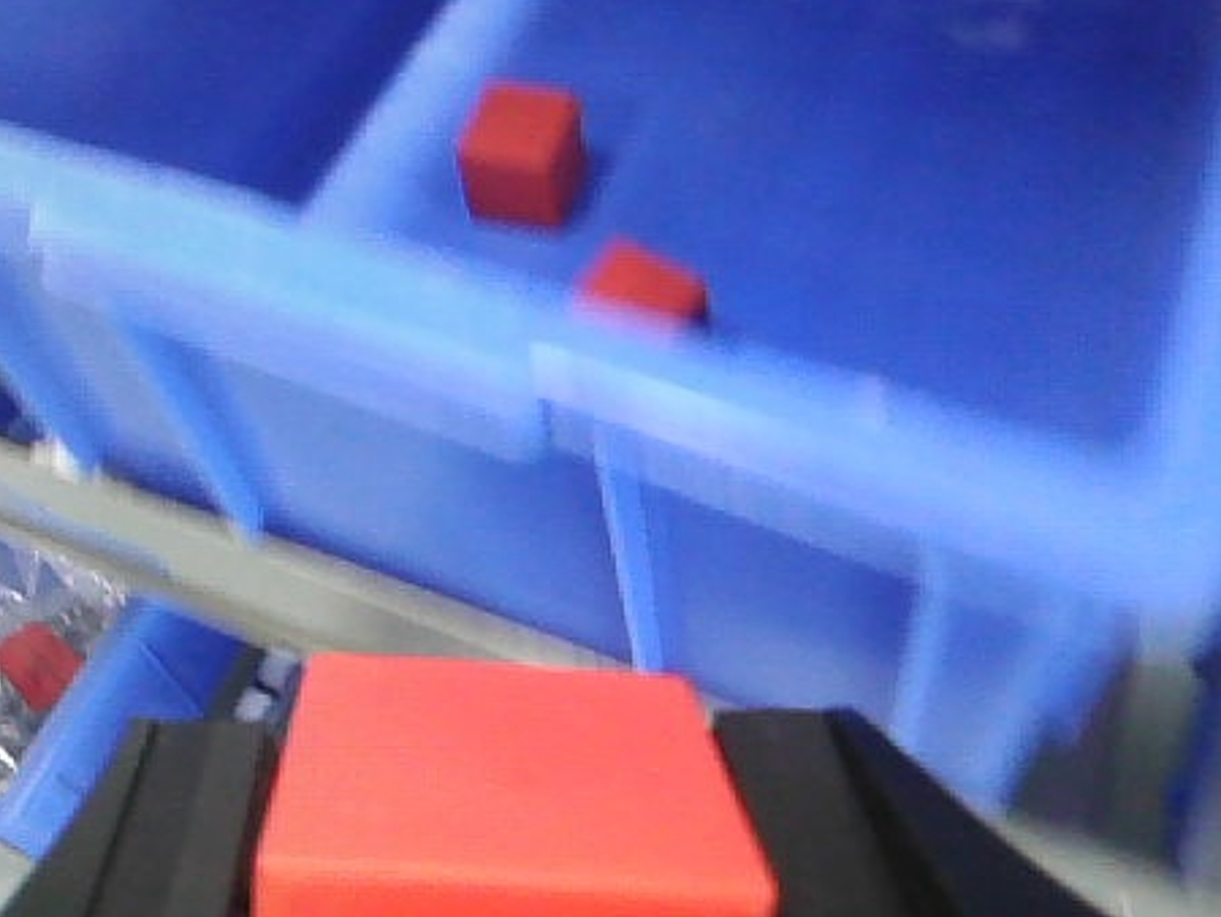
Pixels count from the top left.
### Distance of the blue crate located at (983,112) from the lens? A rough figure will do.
19 inches

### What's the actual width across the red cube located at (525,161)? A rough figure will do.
2 inches

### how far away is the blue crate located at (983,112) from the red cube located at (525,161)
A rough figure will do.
7 inches

